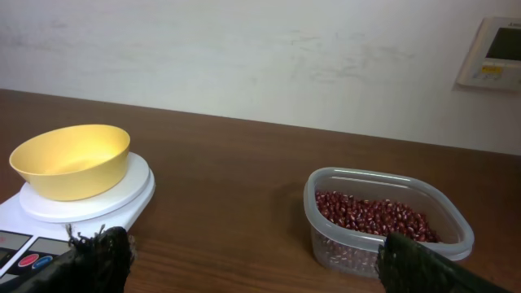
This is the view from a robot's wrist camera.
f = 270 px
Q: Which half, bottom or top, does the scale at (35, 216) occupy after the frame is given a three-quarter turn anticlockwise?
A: Top.
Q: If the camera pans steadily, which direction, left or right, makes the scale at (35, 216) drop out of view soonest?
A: Right.
